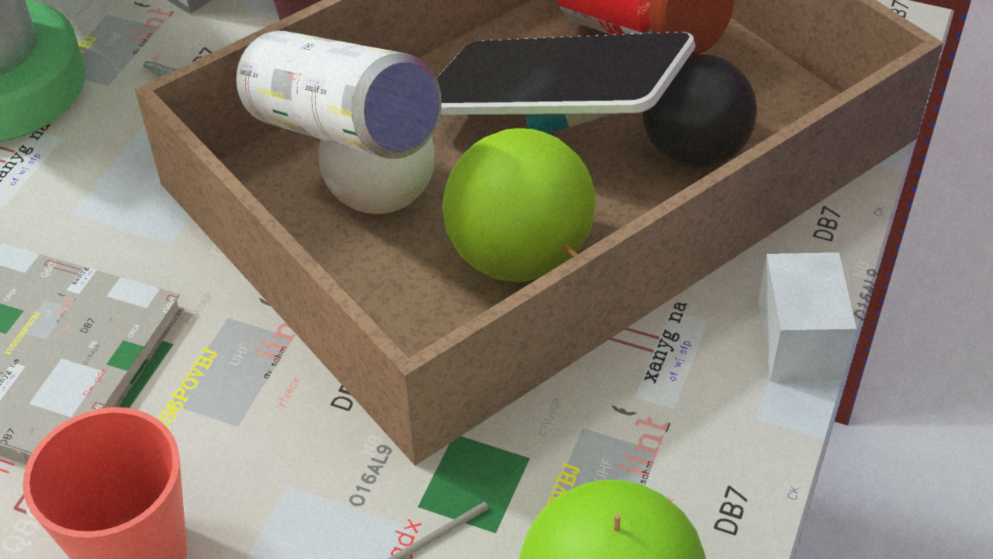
Question: How much further from the camera does the point at 918,546 appear to be than the block located at 805,317, in m? Leave out the unit.
Answer: 0.942

Question: Quick check: how far is the block located at 805,317 from the cup located at 109,487, in m? Leave out the unit.
Answer: 0.354

Question: For this image, determine the depth of the ball located at 703,113. Give it in m. Leave out the unit.
Answer: 0.799

Question: Taking depth into account, what's the distance between the point at 5,313 and the can located at 340,92, in m? Leave out the unit.
Answer: 0.230

